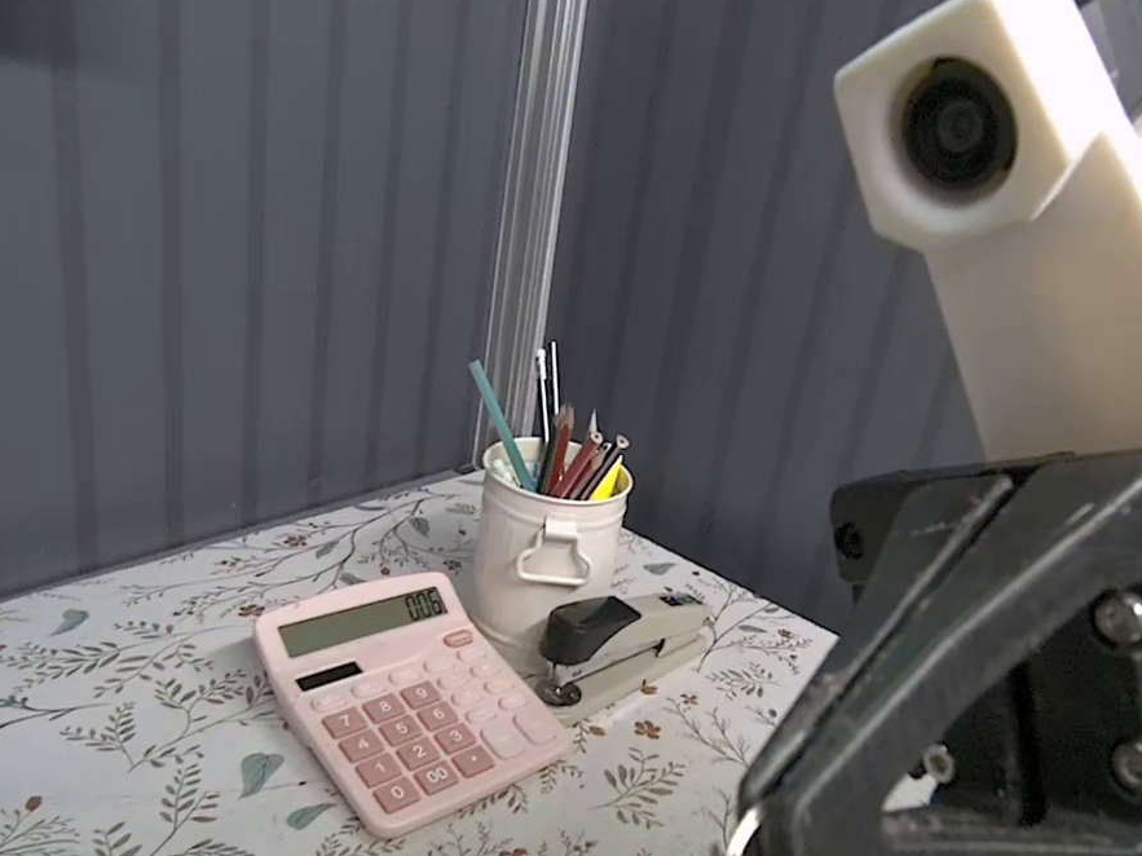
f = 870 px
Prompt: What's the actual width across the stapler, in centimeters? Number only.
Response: 6.2

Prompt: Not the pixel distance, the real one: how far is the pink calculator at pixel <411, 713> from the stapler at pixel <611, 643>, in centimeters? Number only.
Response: 12.0

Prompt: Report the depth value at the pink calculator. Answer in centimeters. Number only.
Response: 45.8

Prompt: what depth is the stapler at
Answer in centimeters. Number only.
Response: 52.2

